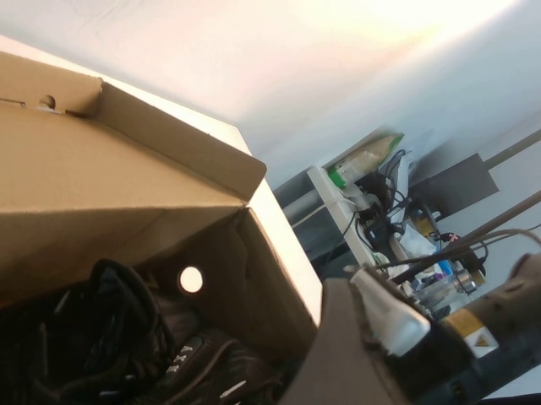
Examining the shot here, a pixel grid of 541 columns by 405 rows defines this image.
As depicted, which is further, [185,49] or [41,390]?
[185,49]

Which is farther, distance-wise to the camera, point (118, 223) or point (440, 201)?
point (440, 201)

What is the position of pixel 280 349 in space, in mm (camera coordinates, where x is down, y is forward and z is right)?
(124, 467, 11)

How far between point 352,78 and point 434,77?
32.7 centimetres

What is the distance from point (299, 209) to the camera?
142.9 centimetres

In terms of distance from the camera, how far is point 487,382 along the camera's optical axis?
1.055 ft

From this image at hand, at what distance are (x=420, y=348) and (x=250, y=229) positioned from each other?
0.646 feet

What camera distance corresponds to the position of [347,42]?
0.93 m

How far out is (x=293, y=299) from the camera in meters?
0.46

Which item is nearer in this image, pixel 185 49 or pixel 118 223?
pixel 118 223

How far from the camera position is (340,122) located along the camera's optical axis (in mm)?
1261

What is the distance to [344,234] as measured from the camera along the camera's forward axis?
1.37 m

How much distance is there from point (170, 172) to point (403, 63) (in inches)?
32.33

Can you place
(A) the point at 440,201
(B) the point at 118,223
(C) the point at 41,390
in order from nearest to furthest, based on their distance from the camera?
(C) the point at 41,390 < (B) the point at 118,223 < (A) the point at 440,201

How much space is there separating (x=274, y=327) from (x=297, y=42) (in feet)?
1.79

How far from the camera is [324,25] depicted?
844 millimetres

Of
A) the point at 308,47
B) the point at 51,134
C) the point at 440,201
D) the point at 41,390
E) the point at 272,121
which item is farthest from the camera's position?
the point at 440,201

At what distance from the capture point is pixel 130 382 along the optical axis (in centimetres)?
32.1

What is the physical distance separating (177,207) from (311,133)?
89.8cm

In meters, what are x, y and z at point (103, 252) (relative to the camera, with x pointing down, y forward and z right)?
(0.027, 0.365, -0.116)

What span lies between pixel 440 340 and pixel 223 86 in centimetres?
63.9

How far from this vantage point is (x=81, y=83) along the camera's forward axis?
524 mm

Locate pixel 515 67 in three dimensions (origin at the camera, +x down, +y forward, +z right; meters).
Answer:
(-0.433, 1.527, 0.731)
